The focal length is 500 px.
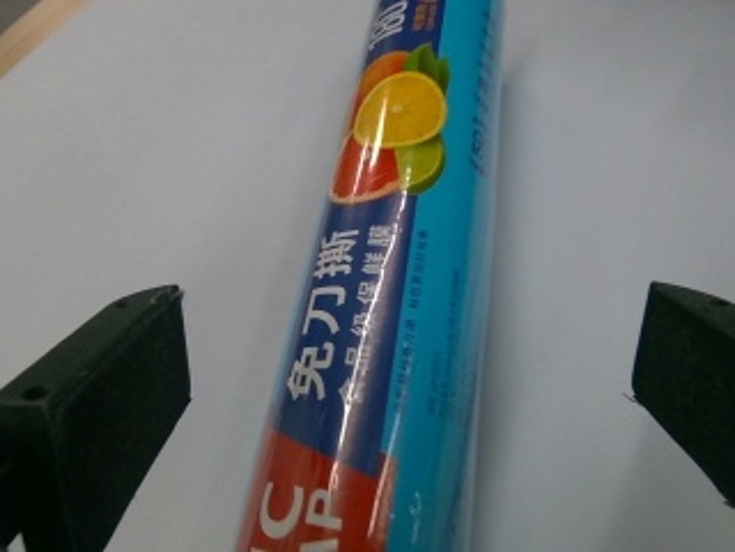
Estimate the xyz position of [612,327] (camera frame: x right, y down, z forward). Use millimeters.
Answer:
(83, 18, 170)

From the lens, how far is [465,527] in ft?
0.403

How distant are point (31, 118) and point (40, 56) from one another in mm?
62

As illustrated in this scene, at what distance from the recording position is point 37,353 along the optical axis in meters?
0.214

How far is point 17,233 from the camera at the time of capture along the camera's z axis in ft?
0.825

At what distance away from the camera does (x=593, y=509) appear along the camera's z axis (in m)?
0.147

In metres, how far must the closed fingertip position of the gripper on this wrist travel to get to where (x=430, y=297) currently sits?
0.020

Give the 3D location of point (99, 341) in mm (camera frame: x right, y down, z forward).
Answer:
(-39, 10, 72)

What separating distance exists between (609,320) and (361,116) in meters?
0.109

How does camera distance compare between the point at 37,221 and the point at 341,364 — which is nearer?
the point at 341,364

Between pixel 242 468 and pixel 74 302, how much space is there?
0.382ft

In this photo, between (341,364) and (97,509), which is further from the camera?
(341,364)

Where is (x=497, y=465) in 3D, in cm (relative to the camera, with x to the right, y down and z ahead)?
(4.1, 6.0, 15.8)

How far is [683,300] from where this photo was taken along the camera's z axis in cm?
8.5

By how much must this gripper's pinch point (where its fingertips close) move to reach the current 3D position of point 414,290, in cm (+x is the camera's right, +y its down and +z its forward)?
(0.5, -0.4, 1.7)

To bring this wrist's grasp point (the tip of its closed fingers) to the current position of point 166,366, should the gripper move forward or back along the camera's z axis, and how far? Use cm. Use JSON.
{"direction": "back", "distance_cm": 2.9}

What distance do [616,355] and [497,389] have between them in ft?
0.133

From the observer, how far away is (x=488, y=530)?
150mm

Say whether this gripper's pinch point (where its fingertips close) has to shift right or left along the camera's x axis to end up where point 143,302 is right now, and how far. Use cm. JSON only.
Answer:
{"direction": "left", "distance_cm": 4.5}

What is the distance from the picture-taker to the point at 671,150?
0.197 m

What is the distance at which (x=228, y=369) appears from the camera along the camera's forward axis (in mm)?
192

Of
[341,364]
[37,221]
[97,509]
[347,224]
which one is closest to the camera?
[97,509]

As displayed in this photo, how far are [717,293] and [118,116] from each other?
299mm

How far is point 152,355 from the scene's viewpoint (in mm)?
80

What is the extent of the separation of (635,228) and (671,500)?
92 mm

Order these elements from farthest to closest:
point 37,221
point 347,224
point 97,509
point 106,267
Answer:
point 37,221
point 106,267
point 347,224
point 97,509

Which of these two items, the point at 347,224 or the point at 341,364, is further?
the point at 347,224
